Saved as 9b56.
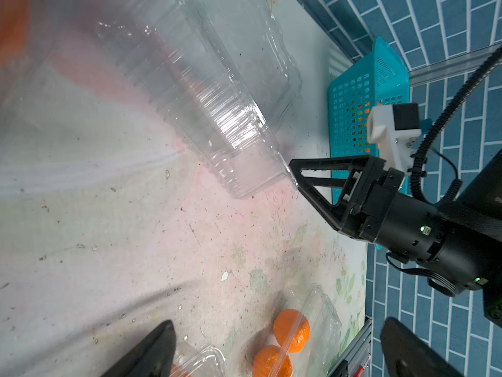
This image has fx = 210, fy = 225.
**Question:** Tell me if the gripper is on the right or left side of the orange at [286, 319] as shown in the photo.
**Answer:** left

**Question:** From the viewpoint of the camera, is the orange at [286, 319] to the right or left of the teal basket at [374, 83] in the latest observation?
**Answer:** left

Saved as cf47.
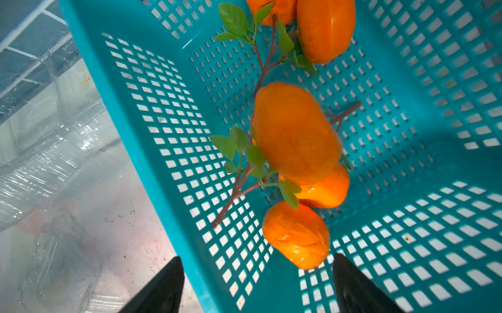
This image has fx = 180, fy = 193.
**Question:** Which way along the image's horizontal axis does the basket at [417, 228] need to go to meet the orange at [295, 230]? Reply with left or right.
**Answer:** left

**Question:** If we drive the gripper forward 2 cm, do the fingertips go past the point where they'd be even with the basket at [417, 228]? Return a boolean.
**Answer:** false

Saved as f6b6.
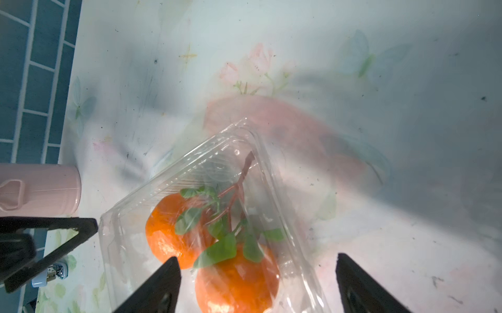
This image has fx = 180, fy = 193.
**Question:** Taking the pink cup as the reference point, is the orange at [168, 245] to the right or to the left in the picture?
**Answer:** right

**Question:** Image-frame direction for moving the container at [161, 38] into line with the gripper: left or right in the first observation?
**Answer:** right

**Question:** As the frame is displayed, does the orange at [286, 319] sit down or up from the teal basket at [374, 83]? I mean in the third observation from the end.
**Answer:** down

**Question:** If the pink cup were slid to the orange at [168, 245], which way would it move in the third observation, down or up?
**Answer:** down

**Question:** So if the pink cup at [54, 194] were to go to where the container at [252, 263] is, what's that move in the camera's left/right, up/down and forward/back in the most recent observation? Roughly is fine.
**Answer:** 34 cm right / 2 cm down / 18 cm back

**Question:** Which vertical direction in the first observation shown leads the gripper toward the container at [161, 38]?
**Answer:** up

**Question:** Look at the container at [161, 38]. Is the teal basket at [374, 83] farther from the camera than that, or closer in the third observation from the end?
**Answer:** farther

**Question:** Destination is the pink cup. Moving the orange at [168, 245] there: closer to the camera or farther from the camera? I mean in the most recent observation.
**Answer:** farther

